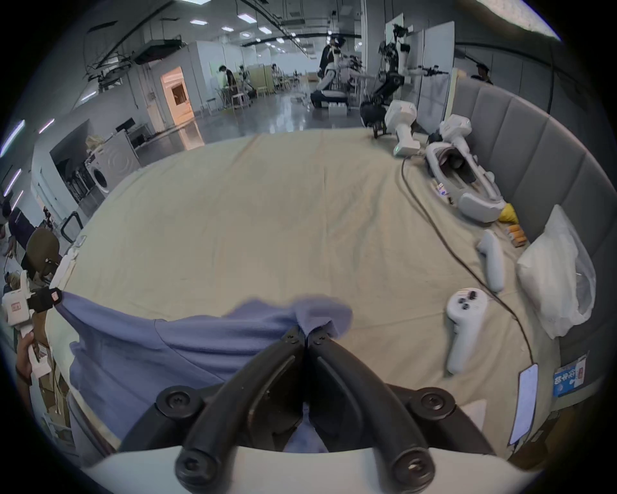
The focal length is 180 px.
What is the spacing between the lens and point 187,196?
1.429 feet

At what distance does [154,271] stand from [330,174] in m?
0.47

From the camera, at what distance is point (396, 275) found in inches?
10.31

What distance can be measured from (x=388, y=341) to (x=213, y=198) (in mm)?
473

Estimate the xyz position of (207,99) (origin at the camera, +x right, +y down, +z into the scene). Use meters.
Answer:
(-3.305, -4.780, 4.022)

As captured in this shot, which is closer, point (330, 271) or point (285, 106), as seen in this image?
point (330, 271)

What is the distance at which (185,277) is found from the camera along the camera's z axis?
0.28 metres

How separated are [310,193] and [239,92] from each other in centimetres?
619.9

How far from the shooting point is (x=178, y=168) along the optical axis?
58.8 cm

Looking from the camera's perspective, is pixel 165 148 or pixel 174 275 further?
pixel 165 148

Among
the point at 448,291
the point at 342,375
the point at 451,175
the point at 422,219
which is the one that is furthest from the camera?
the point at 451,175

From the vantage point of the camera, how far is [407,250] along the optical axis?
0.29 meters

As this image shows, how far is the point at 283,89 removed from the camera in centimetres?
446.2

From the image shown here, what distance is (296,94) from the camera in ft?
13.81

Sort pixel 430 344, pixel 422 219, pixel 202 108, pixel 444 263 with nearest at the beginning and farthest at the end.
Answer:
pixel 430 344 < pixel 444 263 < pixel 422 219 < pixel 202 108

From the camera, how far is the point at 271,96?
4.52 m

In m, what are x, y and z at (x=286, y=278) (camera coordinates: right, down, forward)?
(-0.033, 0.047, 0.272)

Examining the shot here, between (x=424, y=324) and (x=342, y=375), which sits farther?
(x=424, y=324)

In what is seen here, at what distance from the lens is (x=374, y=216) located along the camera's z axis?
338mm

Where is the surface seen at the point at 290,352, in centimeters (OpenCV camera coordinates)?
(-0.9, 5.0, 7.7)

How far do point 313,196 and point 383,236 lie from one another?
0.563ft

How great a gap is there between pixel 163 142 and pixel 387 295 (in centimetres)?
590.0

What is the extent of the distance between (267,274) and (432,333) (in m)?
0.26
